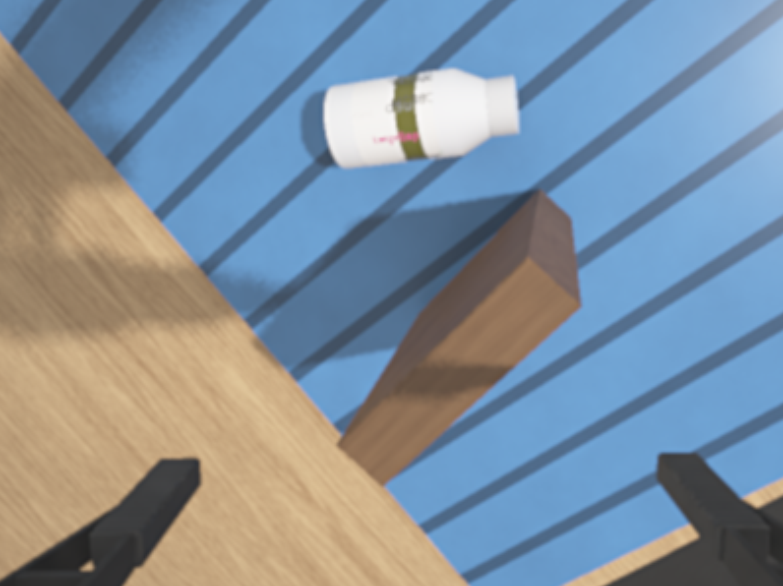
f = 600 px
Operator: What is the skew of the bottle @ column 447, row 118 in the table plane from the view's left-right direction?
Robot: Approx. 9°.
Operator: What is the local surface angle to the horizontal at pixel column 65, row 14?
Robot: Approx. 0°.
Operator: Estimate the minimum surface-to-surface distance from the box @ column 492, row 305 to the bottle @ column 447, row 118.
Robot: Approx. 3.5 cm.
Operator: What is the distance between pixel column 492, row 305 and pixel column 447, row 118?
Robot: Approx. 12.8 cm.
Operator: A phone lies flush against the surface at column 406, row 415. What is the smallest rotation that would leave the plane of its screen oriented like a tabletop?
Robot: Approx. 0°.
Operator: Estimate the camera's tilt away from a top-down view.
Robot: Approx. 24°.
